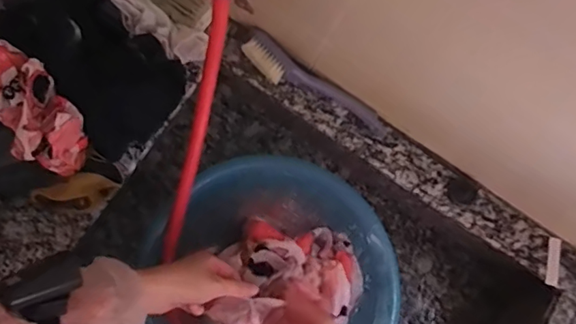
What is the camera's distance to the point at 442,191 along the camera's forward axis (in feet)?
2.40

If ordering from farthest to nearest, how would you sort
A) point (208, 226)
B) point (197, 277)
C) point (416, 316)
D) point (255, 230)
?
point (416, 316) > point (208, 226) > point (255, 230) > point (197, 277)

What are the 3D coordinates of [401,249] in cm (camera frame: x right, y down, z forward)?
(17.5, 13.7, 87.0)

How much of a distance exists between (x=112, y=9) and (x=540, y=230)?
2.103 ft

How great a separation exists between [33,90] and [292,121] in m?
0.43

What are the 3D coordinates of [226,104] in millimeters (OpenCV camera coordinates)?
(-105, -98, 870)

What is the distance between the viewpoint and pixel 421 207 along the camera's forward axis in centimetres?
88.4

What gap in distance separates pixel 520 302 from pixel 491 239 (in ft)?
0.65

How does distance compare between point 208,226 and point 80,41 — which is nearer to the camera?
point 80,41

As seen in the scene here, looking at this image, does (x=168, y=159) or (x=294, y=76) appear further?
(x=168, y=159)

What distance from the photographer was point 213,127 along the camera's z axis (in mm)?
858

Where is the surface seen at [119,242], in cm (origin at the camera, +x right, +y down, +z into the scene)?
(-26.9, 12.8, 81.1)

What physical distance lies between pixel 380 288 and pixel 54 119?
1.611 feet

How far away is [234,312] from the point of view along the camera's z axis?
0.60 m

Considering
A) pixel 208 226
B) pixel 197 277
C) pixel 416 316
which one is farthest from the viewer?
pixel 416 316

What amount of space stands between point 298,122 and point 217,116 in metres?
0.13

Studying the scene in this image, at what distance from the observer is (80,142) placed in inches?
22.88

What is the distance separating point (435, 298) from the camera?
34.84 inches

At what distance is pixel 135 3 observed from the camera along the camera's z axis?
2.124 feet

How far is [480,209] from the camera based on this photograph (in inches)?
28.78

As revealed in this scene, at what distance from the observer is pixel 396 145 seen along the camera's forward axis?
2.376 feet

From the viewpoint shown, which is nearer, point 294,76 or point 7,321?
point 7,321

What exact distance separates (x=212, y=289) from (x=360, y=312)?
272 mm
